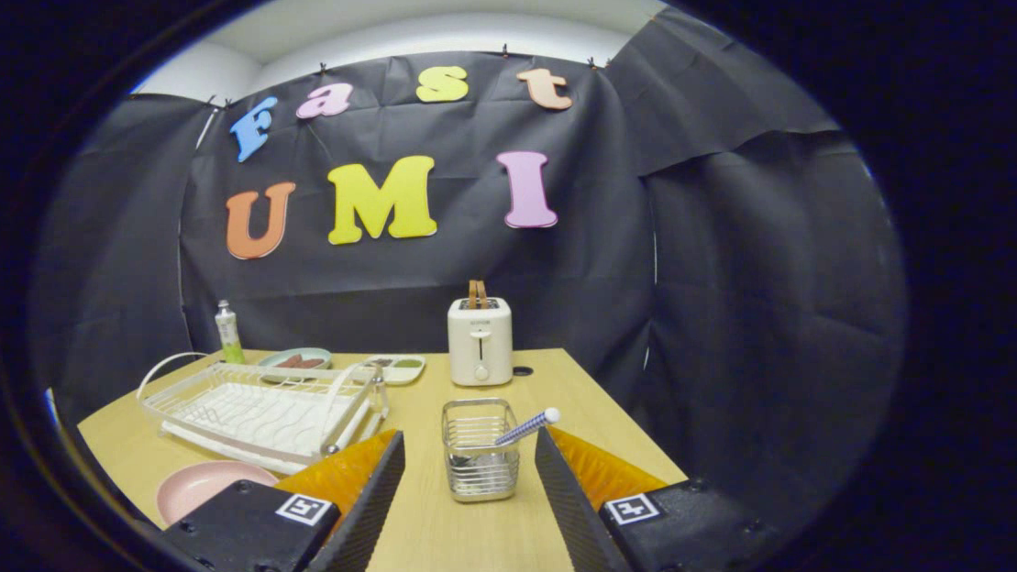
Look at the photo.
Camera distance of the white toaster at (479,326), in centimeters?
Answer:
About 53.3 centimeters
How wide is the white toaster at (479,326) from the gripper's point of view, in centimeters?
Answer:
About 11.7 centimeters
